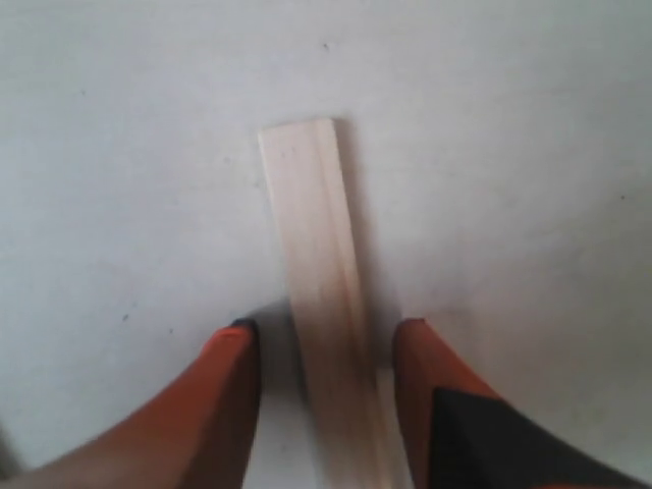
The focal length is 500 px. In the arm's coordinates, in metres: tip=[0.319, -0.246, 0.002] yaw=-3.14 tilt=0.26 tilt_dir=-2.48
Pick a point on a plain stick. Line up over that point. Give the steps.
Plain stick: pixel (317, 276)
Where the gripper would land: (331, 355)
Offset right in the image ≈ -0.003 m
Offset up in the image ≈ 0.020 m
Image right, in the arm's axes = (cos(yaw), sin(yaw)) = (cos(-3.14), sin(-3.14)) = (-1.000, -0.002)
Image up, in the arm's axes = (-sin(yaw), cos(yaw)) = (0.002, -1.000)
Move = offset right × image right + offset up × image up = -0.003 × (-1.000, -0.002) + 0.020 × (0.002, -1.000) = (0.003, -0.020) m
Goal = tip + move = (0.319, -0.246) + (0.003, -0.020) = (0.322, -0.266) m
Length of the move = √(0.003² + (-0.020)²) = 0.02022 m
Lined up already (within 0.02 m)? 0.02022 ≥ 0.02, so no
